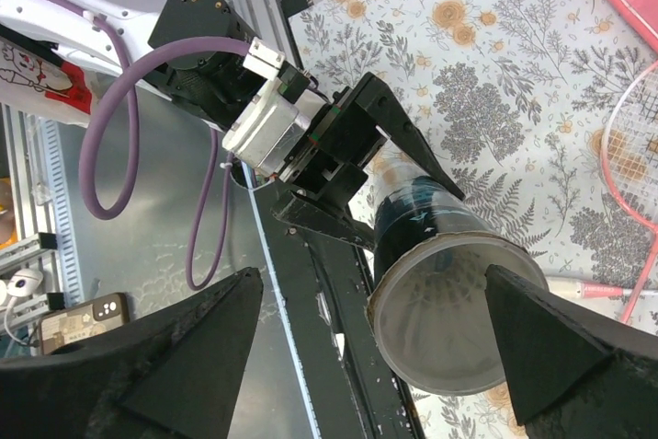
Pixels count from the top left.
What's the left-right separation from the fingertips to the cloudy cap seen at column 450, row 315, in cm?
3.3 cm to the right
